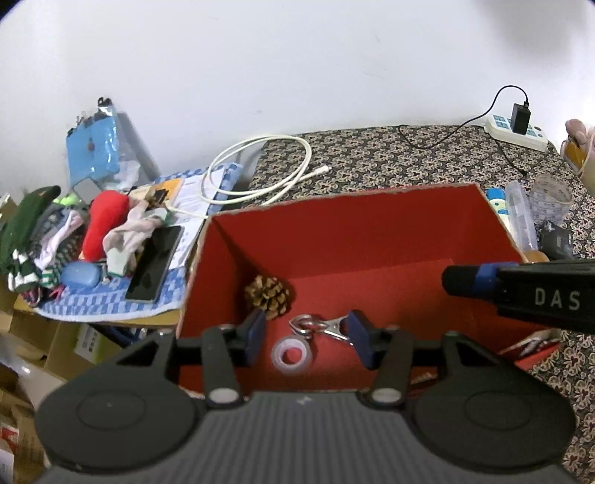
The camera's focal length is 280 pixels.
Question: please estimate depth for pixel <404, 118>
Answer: 599 mm.

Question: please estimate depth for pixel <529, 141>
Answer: 465 mm.

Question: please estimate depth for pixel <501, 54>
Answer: 411 mm.

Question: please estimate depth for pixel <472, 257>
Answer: 288 mm.

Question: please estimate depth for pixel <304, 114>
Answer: 617 mm.

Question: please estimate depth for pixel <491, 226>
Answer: 233 mm.

